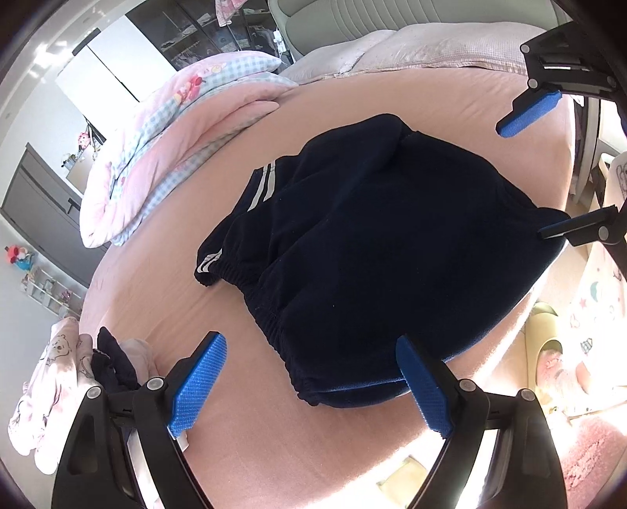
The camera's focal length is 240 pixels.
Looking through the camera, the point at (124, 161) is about 574mm away.
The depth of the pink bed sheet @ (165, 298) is 337mm.
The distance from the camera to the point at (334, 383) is 120mm.
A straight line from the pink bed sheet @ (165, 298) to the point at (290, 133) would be 398mm long.
